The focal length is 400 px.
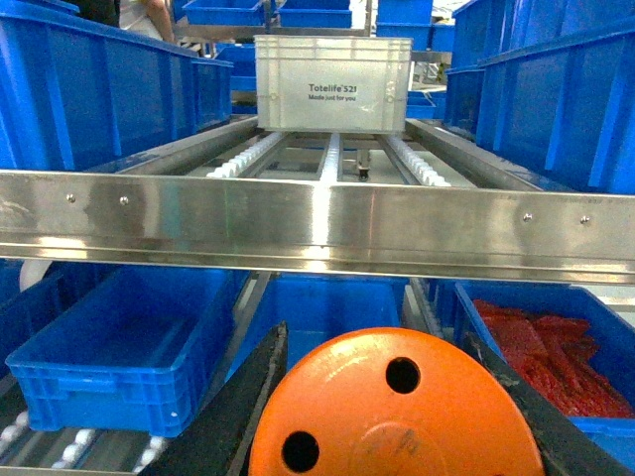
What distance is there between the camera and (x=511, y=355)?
0.878 m

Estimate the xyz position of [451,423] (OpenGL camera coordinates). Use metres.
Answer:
(0.020, -0.028, -0.062)

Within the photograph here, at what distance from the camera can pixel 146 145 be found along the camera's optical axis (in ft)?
2.070

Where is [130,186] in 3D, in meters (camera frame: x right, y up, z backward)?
(-0.192, 0.061, -0.398)

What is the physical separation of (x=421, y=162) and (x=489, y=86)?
218mm

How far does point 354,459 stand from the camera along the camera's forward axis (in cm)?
6.1

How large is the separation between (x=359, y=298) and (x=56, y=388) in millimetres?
672

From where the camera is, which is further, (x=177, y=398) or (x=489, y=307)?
(x=489, y=307)

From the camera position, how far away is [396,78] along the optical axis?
3.133ft

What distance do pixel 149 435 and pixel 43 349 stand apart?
0.270 meters

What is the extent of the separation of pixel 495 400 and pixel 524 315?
1076 millimetres

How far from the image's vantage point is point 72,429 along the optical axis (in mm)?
799

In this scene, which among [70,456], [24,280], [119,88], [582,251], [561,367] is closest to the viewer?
[582,251]

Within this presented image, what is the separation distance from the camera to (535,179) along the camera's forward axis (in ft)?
1.444

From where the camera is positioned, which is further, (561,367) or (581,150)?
(561,367)

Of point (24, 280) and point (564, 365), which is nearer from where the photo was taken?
point (564, 365)

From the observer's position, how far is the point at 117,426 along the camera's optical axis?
0.759 meters

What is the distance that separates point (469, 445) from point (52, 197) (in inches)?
18.14

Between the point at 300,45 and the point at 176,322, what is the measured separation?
0.791m

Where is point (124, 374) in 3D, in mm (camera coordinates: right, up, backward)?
(-339, -218, -683)

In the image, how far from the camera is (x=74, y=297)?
3.707 ft

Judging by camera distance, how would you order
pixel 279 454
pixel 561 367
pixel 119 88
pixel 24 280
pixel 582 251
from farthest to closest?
pixel 24 280, pixel 561 367, pixel 119 88, pixel 582 251, pixel 279 454

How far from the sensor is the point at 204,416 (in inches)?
2.74
